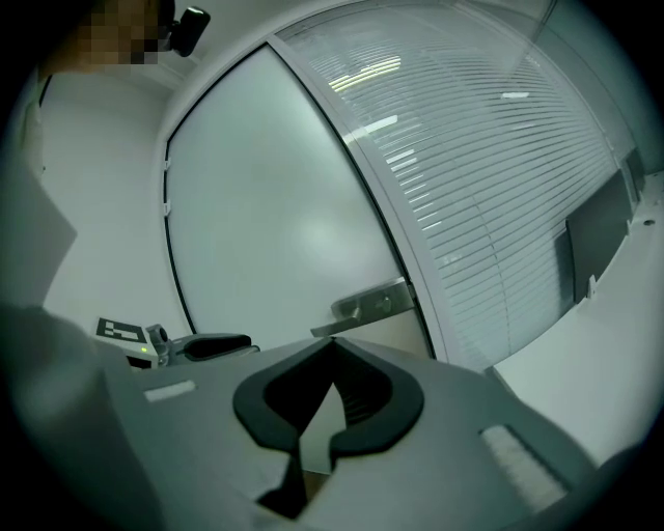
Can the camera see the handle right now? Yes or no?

yes

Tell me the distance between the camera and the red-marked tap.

not found

